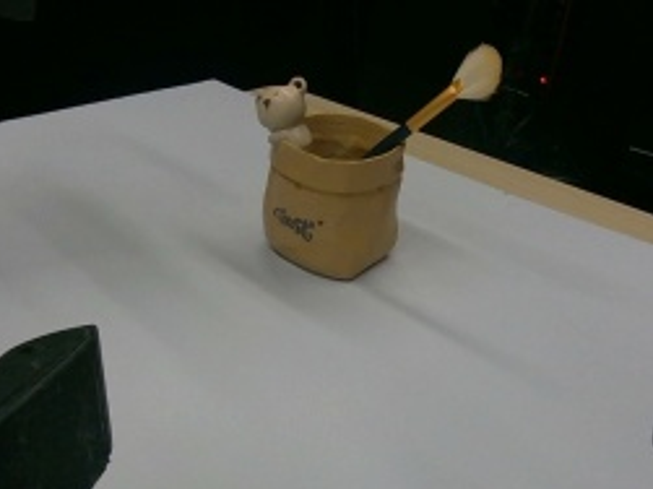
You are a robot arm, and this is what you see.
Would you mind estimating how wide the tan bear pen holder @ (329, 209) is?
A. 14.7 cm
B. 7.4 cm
B. 7.4 cm
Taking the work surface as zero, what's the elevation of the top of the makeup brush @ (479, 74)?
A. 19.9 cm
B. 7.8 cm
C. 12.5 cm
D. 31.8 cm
C. 12.5 cm
